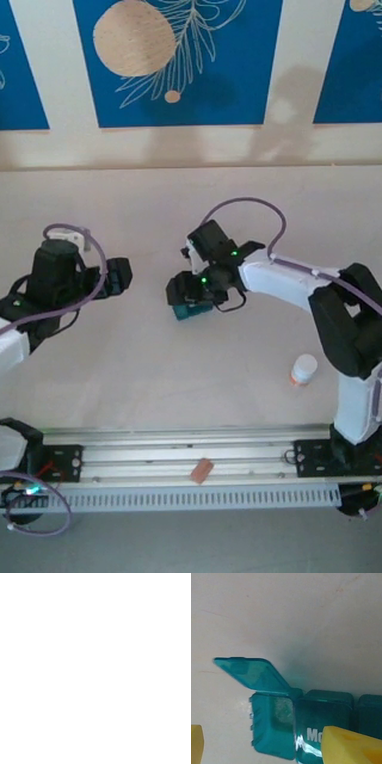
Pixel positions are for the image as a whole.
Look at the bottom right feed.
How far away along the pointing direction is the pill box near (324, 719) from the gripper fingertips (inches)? 0.4 inches
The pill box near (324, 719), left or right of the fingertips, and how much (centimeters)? 3.1 centimeters right
